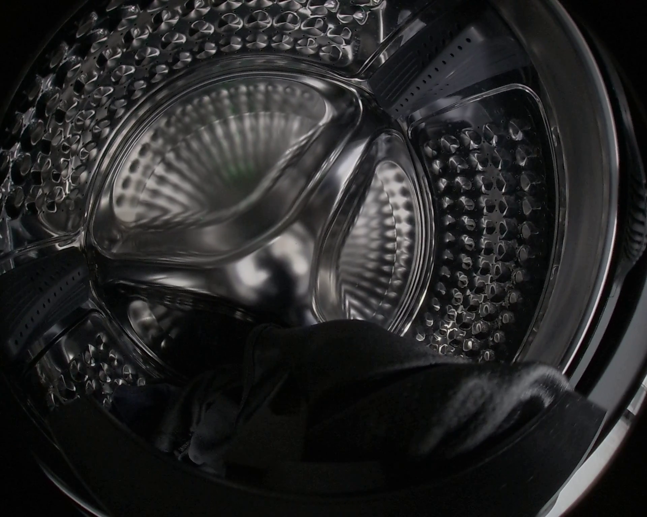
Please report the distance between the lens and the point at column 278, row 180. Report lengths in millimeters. 157 millimetres.
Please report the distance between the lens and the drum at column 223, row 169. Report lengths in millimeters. 151 millimetres.
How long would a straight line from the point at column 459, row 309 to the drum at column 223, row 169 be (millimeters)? 345 millimetres.
